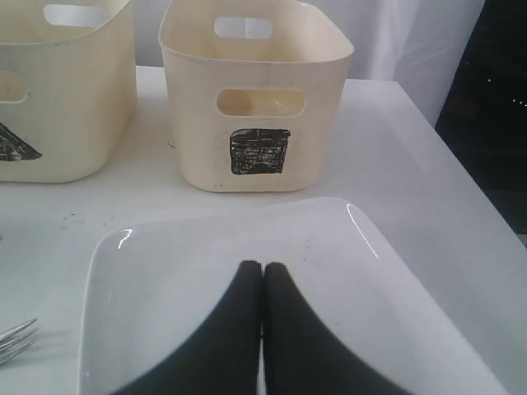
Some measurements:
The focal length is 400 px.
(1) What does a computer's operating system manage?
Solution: Its hardware and running programs
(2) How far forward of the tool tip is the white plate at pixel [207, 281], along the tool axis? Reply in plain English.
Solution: About 18.4 cm, forward only.
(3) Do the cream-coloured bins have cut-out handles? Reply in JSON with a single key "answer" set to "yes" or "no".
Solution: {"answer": "yes"}
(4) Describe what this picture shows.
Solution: A dark pointed gripper is over a white rounded tray on a light table, with two cream bins behind it and some shiny metal items at the left edge.
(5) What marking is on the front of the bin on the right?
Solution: It has a roughly square black patch that looks scribbled on.
